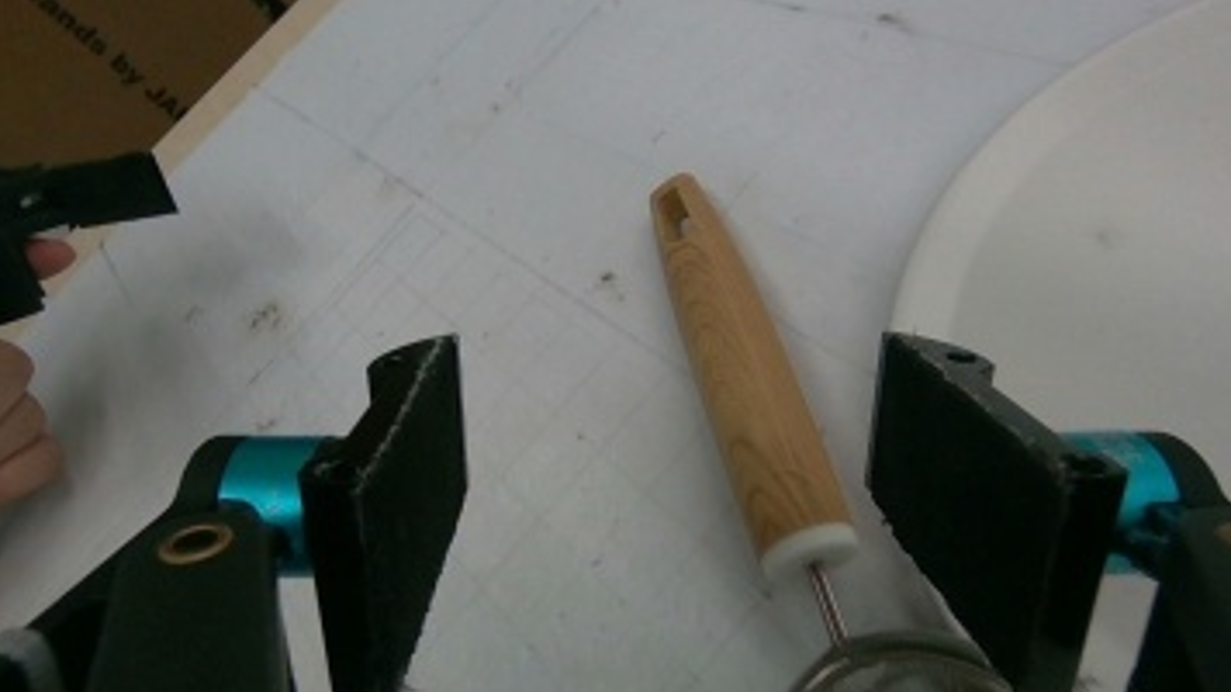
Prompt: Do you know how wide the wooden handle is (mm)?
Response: 21 millimeters.

